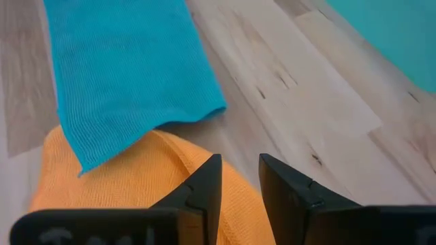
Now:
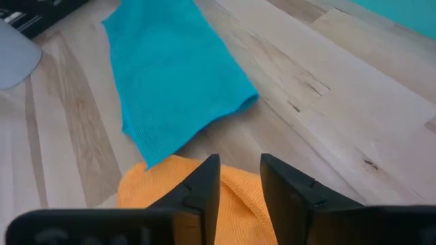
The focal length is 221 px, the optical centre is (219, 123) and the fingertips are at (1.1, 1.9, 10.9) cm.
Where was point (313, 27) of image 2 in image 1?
[295, 22]
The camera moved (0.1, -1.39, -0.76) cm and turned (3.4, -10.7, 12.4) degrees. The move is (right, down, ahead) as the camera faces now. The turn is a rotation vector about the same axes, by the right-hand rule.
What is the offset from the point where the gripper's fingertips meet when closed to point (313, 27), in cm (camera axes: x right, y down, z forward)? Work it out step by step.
In image 1: (295, 22)
Lens distortion: small
Without the rotation = (295, 22) rotated by (-3.4, 10.7, -12.4) degrees = (317, 11)
Parallax in y = 11 - 27 = -16 px
Pixels from centre = 11 - 123 = -112 px
Depth = (focal length · move down - pixels from centre · move ahead) / parallax = (221 · (-1.39) - (-112) · (-0.76)) / (-16) = (-307.19 - 85.12) / (-16) = -392.31 / (-16) = 24.5 cm
Right of the camera = (x - centre x) · depth / focal length = (313 - 219) · 24.5 / 221 = 10.4 cm
Down from the camera = (y - centre y) · depth / focal length = (27 - 123) · 24.5 / 221 = -10.6 cm
From the fingertips = (right, down, depth) - fingertips = (10.4, -10.6, 24.5) - (1.1, 1.9, 10.9) = (9.3, -12.5, 13.6) cm
Between the fingers? no
